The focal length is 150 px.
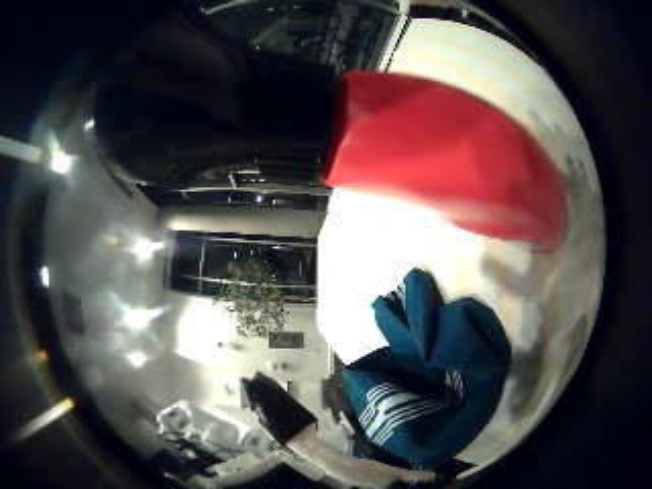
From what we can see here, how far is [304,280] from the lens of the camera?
4494mm

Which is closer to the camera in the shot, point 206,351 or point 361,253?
point 361,253

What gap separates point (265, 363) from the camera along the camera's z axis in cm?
258.3

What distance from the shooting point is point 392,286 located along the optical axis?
0.339 meters

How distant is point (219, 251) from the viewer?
3.713 metres

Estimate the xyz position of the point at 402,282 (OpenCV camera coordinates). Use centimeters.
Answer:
(17.0, 8.9, 30.6)

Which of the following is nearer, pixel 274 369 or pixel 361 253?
pixel 361 253

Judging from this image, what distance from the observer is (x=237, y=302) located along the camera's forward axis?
83.59 inches

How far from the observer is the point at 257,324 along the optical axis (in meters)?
2.080

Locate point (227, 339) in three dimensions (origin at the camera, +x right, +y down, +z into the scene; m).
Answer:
(-2.066, 2.105, 2.603)

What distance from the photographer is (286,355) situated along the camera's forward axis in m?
2.735

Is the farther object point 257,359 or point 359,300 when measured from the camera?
point 257,359

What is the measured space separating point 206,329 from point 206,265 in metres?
1.672

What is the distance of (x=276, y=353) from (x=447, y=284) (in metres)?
3.610

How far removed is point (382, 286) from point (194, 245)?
489.6 cm

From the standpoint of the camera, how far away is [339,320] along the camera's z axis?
2.324 feet

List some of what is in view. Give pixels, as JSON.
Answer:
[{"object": "spray bottle", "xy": [449, 153]}]

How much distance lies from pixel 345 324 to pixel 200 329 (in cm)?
378.5
